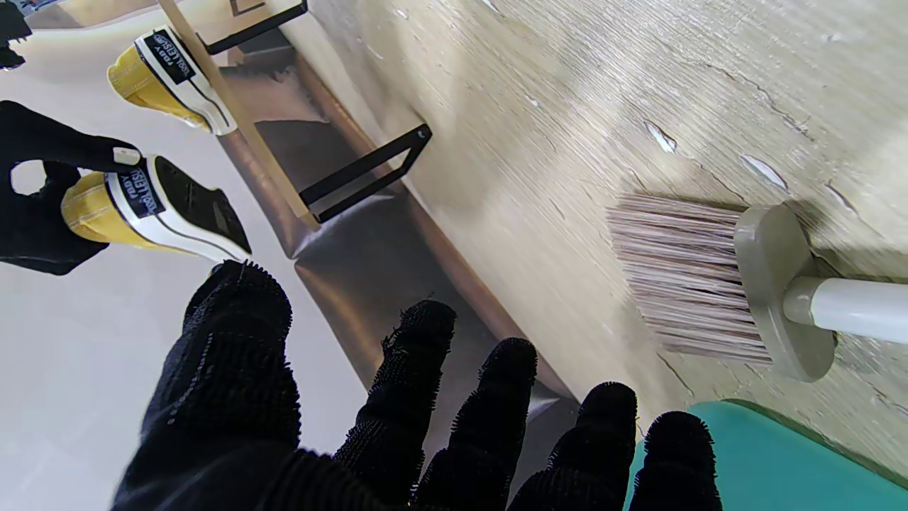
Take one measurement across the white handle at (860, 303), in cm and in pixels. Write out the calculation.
Actual size ≈ 1.7 cm
Opposite edges: (857, 334), (863, 281)
Size in pixels = √((863 - 857)² + (334 - 281)²) = 53 px
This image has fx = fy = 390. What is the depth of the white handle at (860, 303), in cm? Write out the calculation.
Depth = focal length · actual size / size in pixels = 390 · 1.7 / 53 = 12.5 cm
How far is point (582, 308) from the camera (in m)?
0.32
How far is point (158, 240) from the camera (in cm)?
27.5
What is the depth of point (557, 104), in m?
0.22
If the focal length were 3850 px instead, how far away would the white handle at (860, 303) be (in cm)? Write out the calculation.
Depth = focal length · actual size / size in pixels = 3850 · 1.7 / 53 = 123.5 cm
